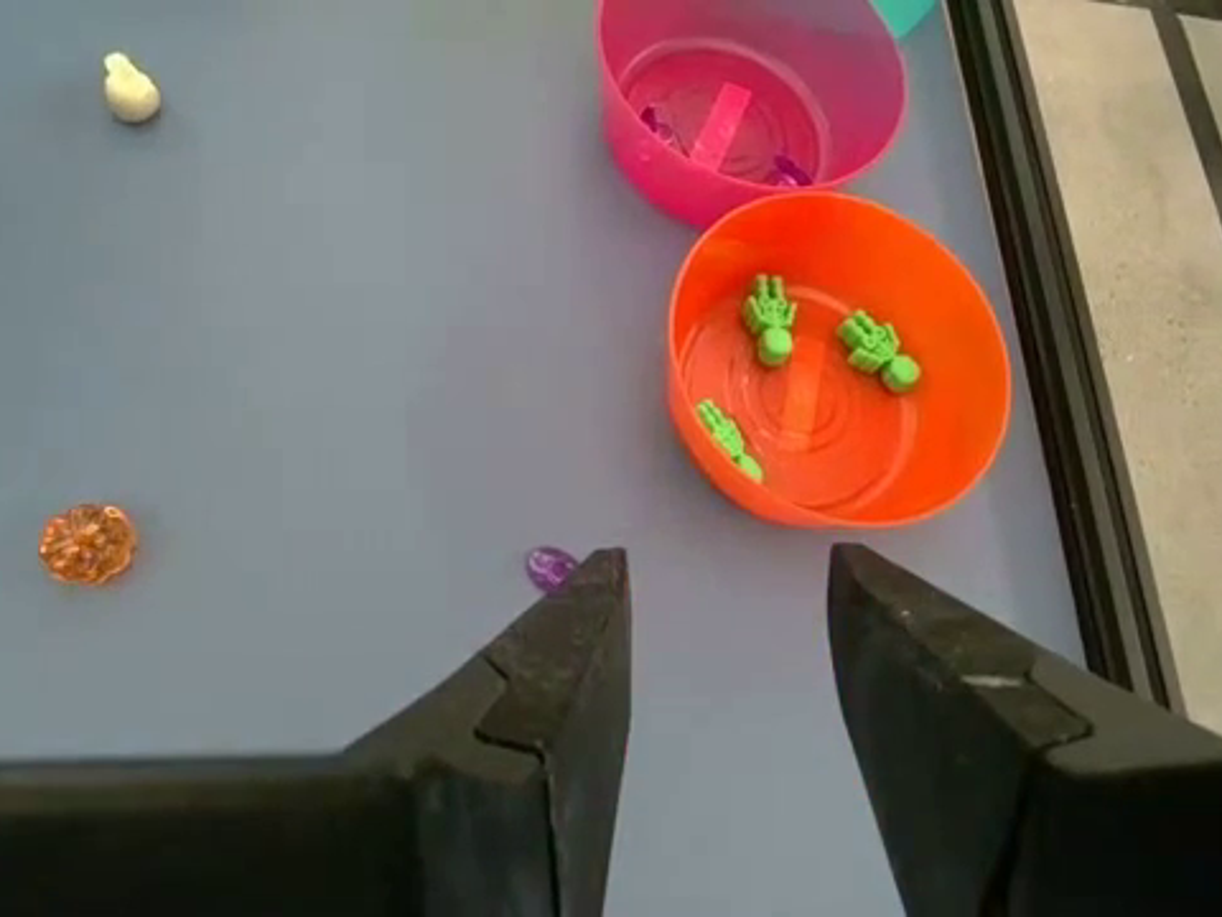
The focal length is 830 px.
Prompt: Suppose the arm on whichever side of the frame is closer handles the orange bowl near (x=871, y=457). Is that the right-side arm?
Response: Yes.

Prompt: Were the photo reflected across its horizontal midline, where would the orange bowl near (x=871, y=457) end up, right or left?
Response: Right.

